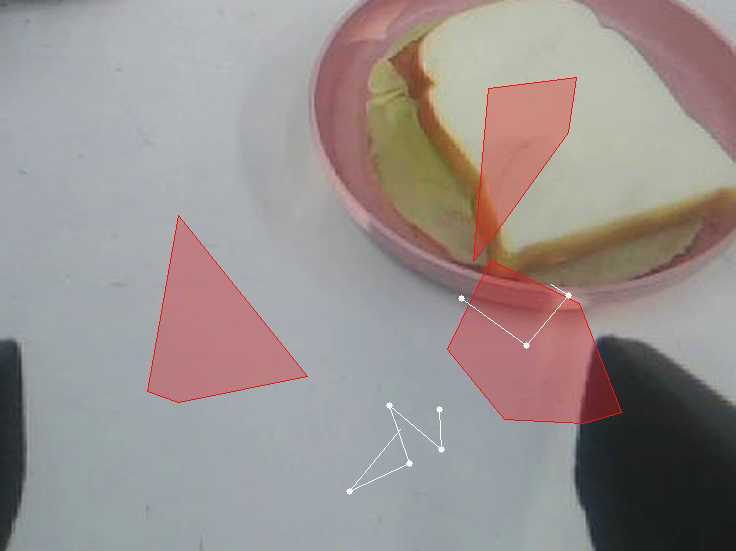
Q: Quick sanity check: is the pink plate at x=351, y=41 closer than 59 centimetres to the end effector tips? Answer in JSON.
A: {"value": true}
